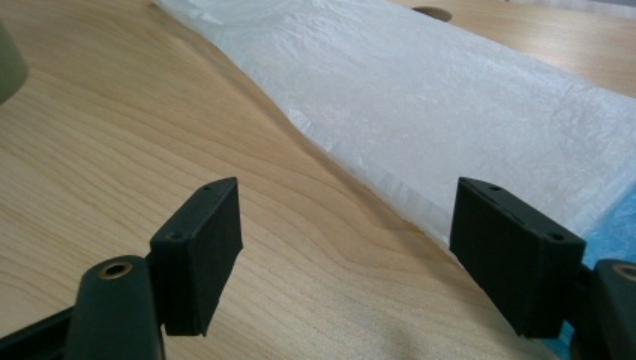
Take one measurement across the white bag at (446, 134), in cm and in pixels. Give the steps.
True size ≈ 35.1 cm
Edge pixels: (205, 37), (615, 203)
Size in pixels = √((615 − 205)² + (203 − 37)²) = 442 px
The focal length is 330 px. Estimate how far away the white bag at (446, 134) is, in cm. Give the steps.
Depth = focal length × true size ÷ size in pixels = 330 × 35.1 ÷ 442 = 26.2 cm
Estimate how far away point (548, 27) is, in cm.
33.4
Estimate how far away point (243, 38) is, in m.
0.328
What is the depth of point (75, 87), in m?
0.272
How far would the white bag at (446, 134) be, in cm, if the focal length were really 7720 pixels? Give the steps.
Depth = focal length × true size ÷ size in pixels = 7720 × 35.1 ÷ 442 = 613.1 cm
